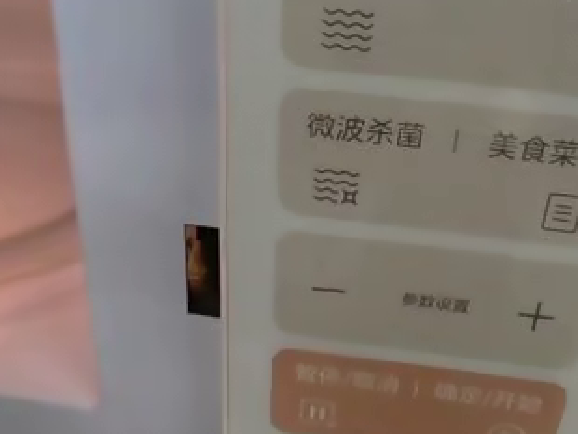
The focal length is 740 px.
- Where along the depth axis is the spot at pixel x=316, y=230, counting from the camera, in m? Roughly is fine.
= 0.13
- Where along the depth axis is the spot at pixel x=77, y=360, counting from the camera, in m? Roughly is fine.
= 0.22
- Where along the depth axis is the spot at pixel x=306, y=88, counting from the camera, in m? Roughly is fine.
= 0.12
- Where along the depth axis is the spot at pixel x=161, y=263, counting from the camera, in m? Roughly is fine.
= 0.15
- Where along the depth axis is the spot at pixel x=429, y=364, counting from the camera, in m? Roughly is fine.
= 0.14
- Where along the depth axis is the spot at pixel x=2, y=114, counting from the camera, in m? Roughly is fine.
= 0.38
